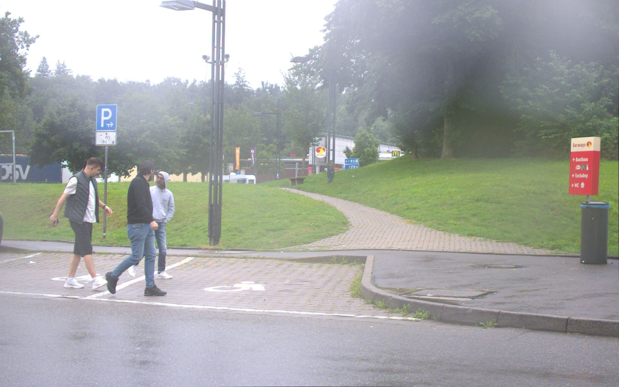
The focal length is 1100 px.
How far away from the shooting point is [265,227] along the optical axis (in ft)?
82.7

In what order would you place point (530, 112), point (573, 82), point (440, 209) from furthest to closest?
point (530, 112) > point (573, 82) > point (440, 209)

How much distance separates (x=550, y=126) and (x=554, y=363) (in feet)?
110

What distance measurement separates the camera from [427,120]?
164 ft

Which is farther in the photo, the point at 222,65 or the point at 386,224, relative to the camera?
the point at 386,224

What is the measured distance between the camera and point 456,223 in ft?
85.6

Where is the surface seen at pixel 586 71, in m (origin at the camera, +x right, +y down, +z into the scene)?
(10.24, -4.29, 40.47)

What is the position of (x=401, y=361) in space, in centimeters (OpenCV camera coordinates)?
(78, 140, 912)

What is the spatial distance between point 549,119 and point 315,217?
17974 mm

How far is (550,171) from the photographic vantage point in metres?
36.6

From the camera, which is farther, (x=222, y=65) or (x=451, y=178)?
(x=451, y=178)

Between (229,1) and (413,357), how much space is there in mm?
15039

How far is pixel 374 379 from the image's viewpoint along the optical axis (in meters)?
8.39

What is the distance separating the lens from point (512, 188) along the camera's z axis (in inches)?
1200

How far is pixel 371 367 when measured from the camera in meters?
8.95

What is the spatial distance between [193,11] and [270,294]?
29.5 feet

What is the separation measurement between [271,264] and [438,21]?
28.2 m

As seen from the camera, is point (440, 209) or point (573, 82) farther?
point (573, 82)

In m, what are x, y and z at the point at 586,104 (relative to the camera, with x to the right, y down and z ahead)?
(10.19, -3.10, 40.25)

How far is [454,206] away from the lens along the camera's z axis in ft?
96.1

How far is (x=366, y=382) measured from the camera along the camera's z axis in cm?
832

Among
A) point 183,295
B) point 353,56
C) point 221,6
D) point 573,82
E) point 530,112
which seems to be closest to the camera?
point 183,295

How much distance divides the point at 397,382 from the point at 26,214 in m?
23.6
